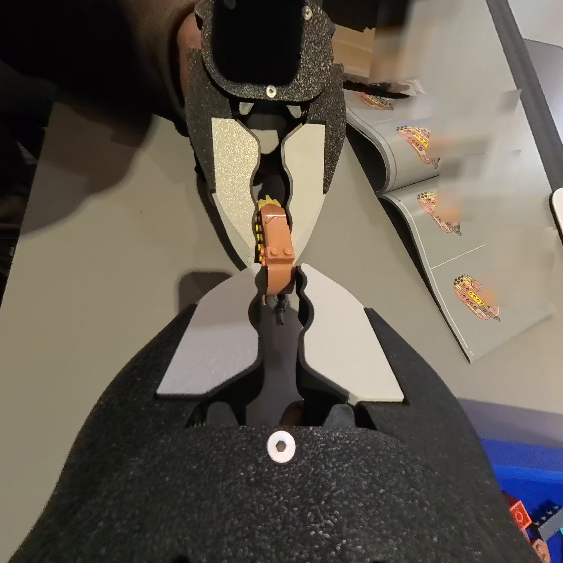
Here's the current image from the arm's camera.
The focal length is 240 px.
**Looking at this photo, what's the depth of point (556,515)? Give it in cm. Leave out the unit.**
19.3

**Less than 20 cm from the camera: is that where point (299,71) is? Reply YES or NO.**
YES

**What distance is the build at (275,240) from the camera at? Give it in cm. Leave out the unit.**
14.0

**What is the depth value of point (86,302)? Give it in cm. Leave out the unit.**
18.4

